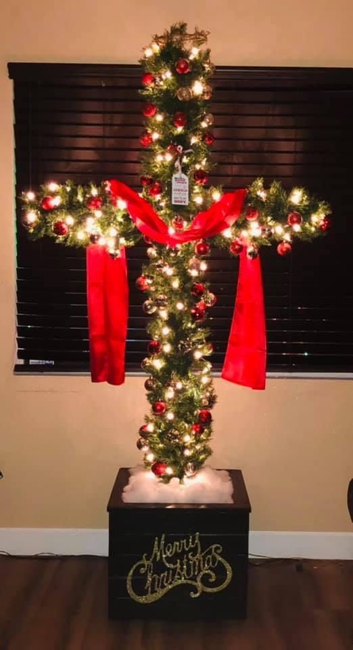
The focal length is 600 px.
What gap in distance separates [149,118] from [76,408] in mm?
1395

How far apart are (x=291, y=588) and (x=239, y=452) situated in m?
0.64

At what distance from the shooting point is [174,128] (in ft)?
7.34

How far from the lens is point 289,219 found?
2232 millimetres

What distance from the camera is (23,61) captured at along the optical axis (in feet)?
9.07

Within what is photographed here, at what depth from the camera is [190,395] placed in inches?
94.7

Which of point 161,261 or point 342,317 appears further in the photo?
point 342,317

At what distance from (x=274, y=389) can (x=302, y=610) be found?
97cm

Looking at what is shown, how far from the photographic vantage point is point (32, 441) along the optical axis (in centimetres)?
292

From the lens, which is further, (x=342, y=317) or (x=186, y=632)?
(x=342, y=317)

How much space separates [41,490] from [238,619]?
111cm

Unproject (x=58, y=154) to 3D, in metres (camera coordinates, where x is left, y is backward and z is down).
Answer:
(0.55, -2.81, -0.80)

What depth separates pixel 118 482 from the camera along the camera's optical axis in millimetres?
2611

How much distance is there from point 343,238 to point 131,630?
195 cm

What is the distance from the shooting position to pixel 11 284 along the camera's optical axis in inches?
113

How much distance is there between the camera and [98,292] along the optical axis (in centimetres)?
244

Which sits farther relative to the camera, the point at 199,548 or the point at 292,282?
the point at 292,282

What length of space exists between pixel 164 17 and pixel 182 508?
216 cm

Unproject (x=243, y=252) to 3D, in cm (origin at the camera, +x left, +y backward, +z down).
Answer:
(-27, -240, -29)

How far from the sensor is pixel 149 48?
7.45 feet

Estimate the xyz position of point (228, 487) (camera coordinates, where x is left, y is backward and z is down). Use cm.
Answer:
(-22, -253, 68)
